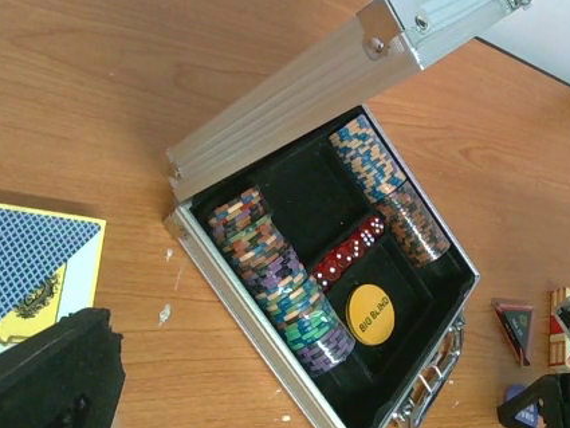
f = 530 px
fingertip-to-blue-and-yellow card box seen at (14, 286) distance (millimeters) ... 253
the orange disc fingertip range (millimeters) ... 339
